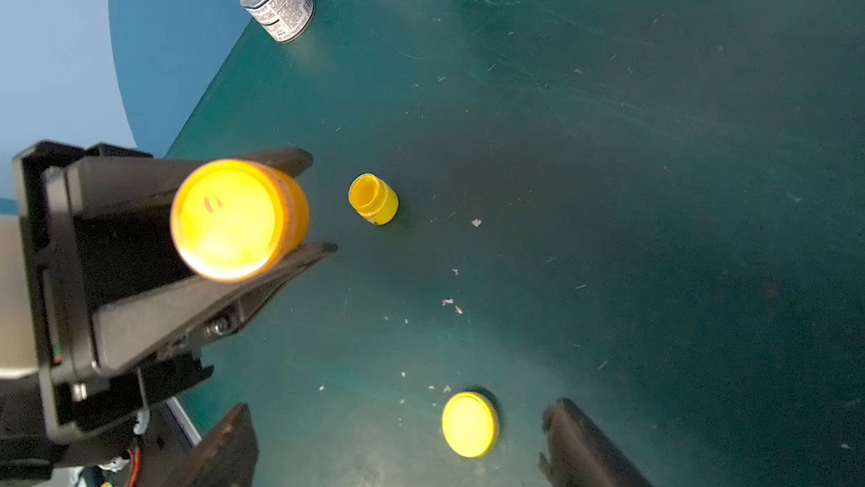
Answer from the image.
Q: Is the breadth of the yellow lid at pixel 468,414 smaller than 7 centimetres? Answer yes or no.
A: yes
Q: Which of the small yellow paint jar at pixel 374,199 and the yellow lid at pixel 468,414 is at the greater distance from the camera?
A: The small yellow paint jar is the farther one.
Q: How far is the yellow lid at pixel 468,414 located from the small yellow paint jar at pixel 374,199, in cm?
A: Looks like 16.0 centimetres.
